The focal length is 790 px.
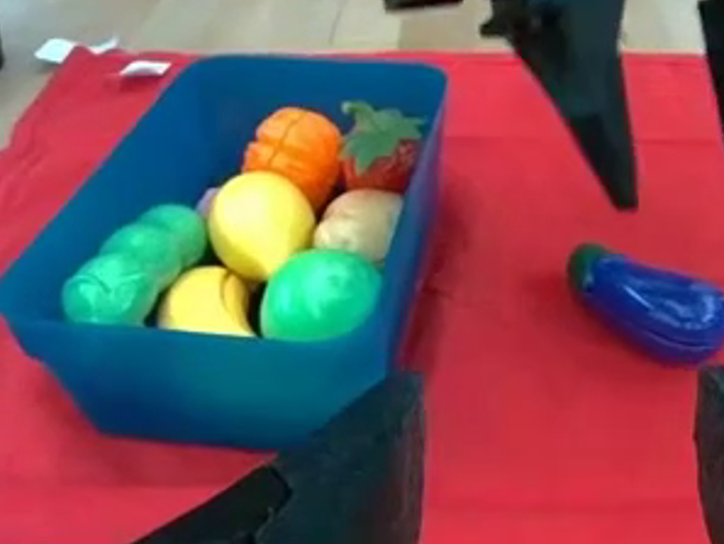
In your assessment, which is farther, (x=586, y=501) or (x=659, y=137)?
(x=659, y=137)

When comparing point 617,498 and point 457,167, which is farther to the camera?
point 457,167

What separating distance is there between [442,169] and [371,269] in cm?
13.8

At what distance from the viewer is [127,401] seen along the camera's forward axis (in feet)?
0.915

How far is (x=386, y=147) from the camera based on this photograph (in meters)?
0.326

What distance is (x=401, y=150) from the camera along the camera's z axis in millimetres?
328

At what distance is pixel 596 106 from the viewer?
248 millimetres

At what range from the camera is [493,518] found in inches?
9.71

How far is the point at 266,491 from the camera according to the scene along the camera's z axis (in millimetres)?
72

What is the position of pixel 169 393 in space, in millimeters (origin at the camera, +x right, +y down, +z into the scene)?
(-62, 40, 269)

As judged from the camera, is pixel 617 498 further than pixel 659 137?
No

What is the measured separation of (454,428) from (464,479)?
2.3 centimetres

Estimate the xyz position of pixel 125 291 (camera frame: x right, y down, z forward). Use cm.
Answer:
(-8.0, 0.7, 28.7)

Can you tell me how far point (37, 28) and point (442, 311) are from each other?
42.8 centimetres

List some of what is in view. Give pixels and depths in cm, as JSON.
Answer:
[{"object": "red cloth", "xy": [491, 445], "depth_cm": 27.1}]

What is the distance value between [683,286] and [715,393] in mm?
215

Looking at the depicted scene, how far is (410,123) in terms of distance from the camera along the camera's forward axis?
1.111 ft

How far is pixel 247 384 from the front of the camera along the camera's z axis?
257 mm
